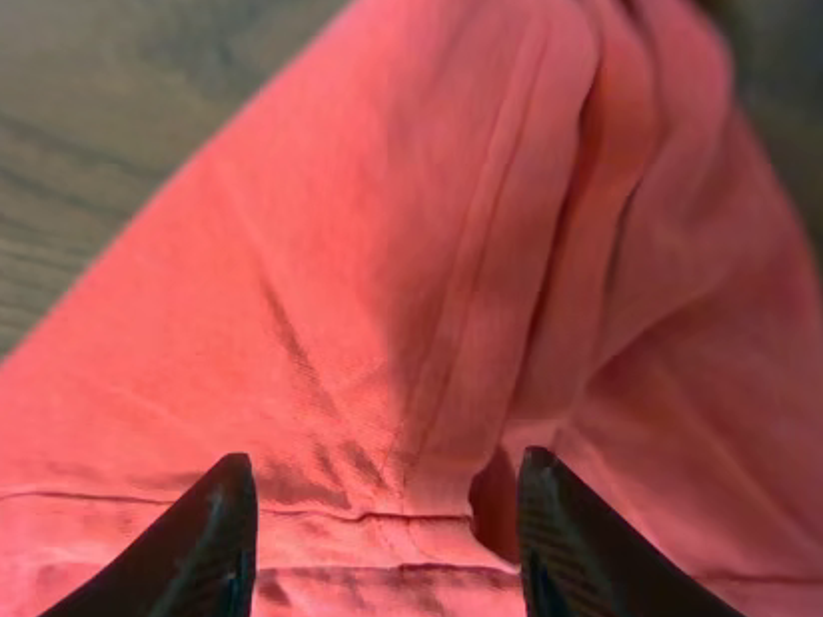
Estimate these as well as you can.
What's the left-right and up-down distance between where the gripper is pointing and the red cloth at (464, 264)? Report lengths in mm. No need to be exact.

16 mm to the right; 18 mm up.

Along the approach axis only, how far from the fingertips to the red cloth? Report lengths in mm. No need to be exact.

About 46 mm.

